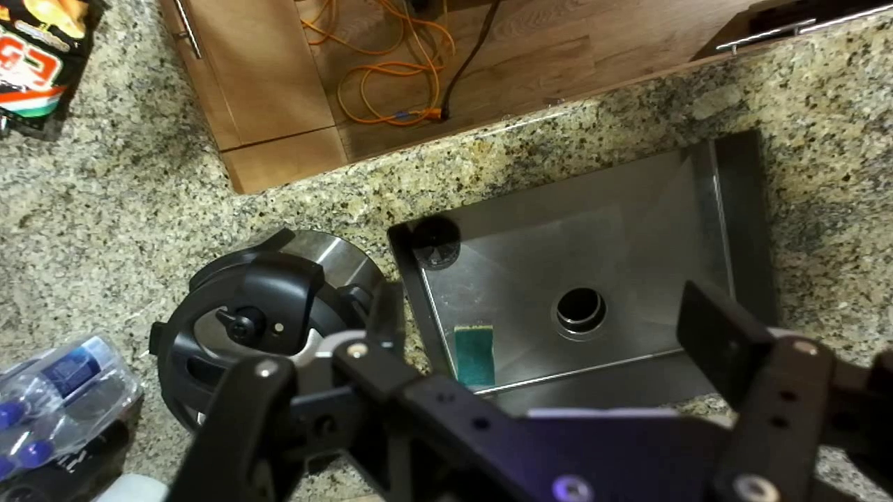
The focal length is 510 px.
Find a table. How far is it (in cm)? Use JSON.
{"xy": [104, 230], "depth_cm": 74.8}
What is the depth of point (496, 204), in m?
0.851
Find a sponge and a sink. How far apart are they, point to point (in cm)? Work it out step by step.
Sponge: pixel (475, 355), depth ≈ 93.6 cm
Sink: pixel (628, 237), depth ≈ 85.9 cm
Gap across the image ≈ 33.1 cm
Depth gap = 93.6 − 85.9 = 7.7 cm
Distance = √(gap across the image² + depth gap²) = √(33.1² + 7.7²) = 34.0 cm
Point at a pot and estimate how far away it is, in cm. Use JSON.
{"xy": [268, 306], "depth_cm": 49.5}
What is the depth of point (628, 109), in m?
0.647
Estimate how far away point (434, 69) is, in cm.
143.7
